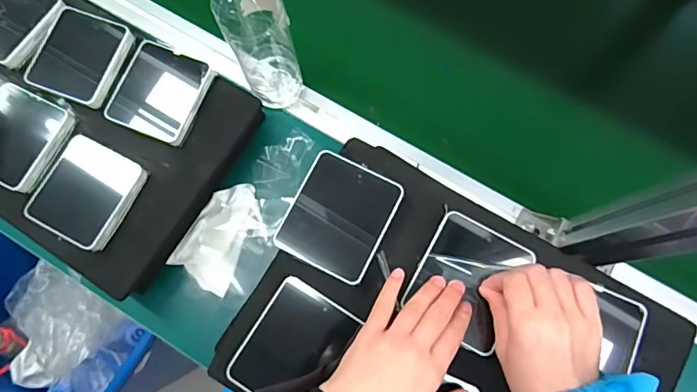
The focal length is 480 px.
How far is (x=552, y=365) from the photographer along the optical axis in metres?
0.329

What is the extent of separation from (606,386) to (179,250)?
1.437 feet

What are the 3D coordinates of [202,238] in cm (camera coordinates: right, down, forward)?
(-16.9, 5.0, 55.1)

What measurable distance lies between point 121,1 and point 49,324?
0.513m

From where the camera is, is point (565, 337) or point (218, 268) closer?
point (565, 337)

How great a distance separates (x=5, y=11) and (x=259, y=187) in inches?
13.59

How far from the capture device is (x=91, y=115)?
1.721 feet

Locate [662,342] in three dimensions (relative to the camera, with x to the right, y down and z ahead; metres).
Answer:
(0.269, 0.125, 0.407)

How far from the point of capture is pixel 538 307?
34.3cm

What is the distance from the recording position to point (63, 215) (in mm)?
483

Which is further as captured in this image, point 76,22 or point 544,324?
point 76,22

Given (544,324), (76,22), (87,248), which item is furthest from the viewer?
(76,22)

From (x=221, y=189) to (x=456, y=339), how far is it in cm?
32.6

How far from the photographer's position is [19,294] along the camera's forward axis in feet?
2.461

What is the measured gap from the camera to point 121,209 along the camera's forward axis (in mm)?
490

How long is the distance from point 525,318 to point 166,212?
360 millimetres

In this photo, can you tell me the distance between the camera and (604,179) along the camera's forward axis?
0.552 metres

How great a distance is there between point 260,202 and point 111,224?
0.156 meters

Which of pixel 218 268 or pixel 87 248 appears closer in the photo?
pixel 87 248

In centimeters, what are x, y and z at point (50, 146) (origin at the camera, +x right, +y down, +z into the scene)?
(-31.6, -5.3, 50.5)

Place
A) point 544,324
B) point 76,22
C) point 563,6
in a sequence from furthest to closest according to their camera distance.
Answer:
point 563,6, point 76,22, point 544,324

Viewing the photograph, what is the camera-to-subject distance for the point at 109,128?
20.46 inches

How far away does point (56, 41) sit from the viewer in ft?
1.742
